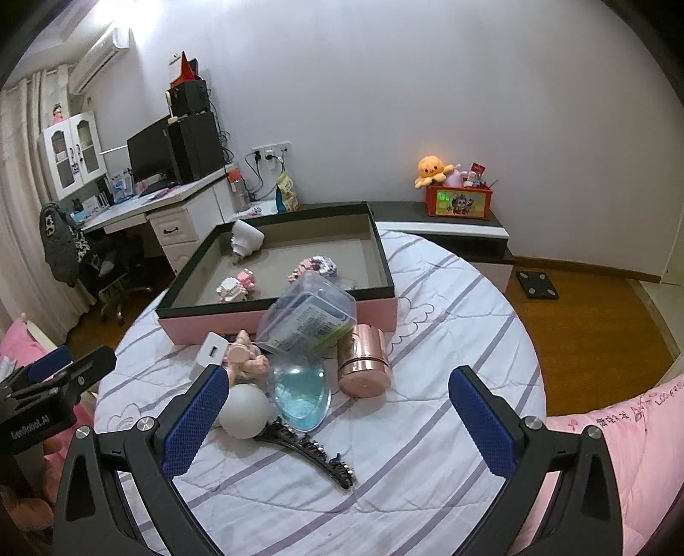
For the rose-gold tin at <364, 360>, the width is 4.1cm.
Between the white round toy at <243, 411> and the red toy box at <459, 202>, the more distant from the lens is the red toy box.
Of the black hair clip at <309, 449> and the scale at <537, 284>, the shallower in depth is the black hair clip.
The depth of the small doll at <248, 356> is 20.4cm.
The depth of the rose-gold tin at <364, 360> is 20.9cm.
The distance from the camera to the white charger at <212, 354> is 22.8cm.
